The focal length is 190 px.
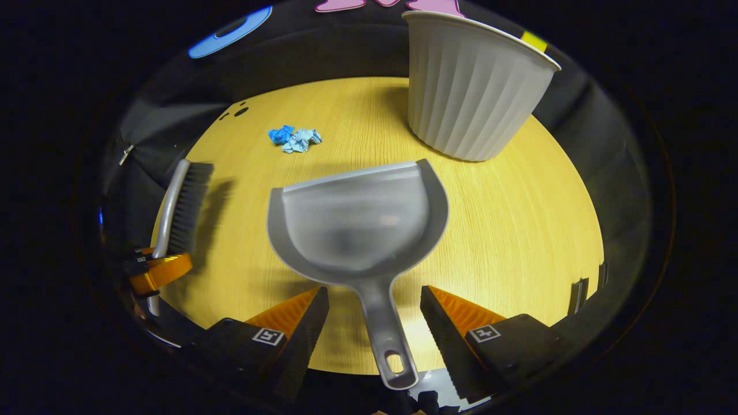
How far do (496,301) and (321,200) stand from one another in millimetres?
258

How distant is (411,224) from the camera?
0.658 ft

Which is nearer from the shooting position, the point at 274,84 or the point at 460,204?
the point at 460,204

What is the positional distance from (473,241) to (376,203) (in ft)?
0.42

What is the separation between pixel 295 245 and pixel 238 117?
0.48 m

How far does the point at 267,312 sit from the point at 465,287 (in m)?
0.19

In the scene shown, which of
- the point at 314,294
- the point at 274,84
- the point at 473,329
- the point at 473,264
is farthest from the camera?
the point at 274,84

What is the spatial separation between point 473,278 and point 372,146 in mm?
247

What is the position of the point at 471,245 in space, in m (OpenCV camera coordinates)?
(0.119, 0.045, 0.190)

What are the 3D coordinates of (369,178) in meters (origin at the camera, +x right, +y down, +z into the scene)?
(0.000, -0.046, 0.225)

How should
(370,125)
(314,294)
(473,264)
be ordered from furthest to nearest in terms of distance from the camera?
1. (370,125)
2. (473,264)
3. (314,294)

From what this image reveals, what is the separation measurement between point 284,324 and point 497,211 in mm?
269

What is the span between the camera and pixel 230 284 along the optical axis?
17.3 centimetres

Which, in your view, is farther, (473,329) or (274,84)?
(274,84)

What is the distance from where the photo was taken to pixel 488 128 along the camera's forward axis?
16.8cm

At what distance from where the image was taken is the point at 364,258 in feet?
0.61

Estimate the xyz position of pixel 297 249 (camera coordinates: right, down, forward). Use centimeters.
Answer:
(-8.2, 4.7, 19.2)

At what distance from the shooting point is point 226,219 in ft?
0.71

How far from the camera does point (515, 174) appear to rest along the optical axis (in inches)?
9.24

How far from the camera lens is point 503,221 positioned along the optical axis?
201 mm

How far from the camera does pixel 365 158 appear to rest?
0.26 meters

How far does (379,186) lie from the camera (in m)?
0.22

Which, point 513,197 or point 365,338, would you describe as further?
point 513,197
